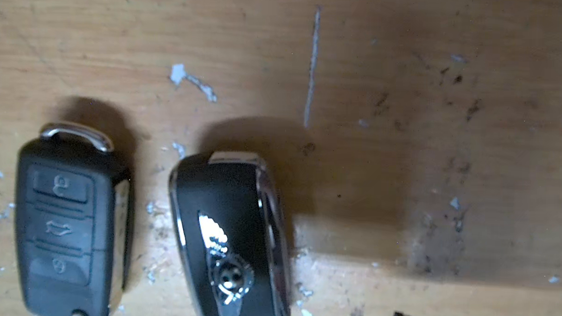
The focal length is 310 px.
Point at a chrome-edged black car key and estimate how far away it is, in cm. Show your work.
Position in the image: (232, 249)
Opposite edges: (181, 258), (286, 239)
Size in pixels = sqrt((286 - 181)^2 + (258 - 239)^2) = 107 px
Real size: about 3.2 cm
Depth = focal length * real size / size in pixels = 310 * 3.2 / 107 = 9.3 cm
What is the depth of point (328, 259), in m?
0.111
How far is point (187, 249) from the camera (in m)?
0.094
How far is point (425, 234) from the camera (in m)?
0.104
